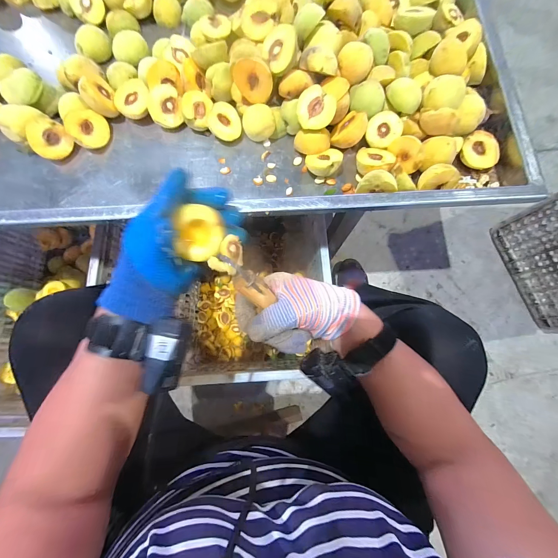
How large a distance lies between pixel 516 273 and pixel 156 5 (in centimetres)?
113.0

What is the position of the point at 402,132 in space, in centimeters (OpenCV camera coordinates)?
(20.3, -24.2, 43.5)

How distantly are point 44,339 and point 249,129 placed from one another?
1.427 feet

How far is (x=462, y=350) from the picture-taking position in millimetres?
321

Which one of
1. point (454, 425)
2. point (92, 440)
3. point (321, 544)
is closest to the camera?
point (321, 544)

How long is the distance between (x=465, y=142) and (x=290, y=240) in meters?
0.469

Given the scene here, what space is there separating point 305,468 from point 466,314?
2.397 ft

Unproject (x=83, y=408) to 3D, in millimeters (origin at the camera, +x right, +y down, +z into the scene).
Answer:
(-169, 112, 227)

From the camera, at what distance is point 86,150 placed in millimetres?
459

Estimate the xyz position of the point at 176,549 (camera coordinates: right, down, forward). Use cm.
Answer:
(-7.4, 19.5, 18.9)

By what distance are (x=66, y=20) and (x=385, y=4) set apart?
0.627 metres

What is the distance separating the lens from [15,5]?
0.544 meters

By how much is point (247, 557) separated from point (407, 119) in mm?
574

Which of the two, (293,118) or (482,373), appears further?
(293,118)

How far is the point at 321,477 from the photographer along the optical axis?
28.6 cm

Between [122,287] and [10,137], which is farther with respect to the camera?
[10,137]

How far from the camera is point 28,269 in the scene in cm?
74.3

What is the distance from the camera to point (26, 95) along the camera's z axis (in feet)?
1.449

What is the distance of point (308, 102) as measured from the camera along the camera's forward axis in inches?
16.10

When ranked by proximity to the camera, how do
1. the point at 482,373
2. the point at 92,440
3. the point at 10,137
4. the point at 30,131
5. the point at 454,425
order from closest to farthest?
the point at 92,440 → the point at 454,425 → the point at 482,373 → the point at 30,131 → the point at 10,137

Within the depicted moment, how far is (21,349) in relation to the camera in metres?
0.327

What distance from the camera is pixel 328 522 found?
0.682 ft
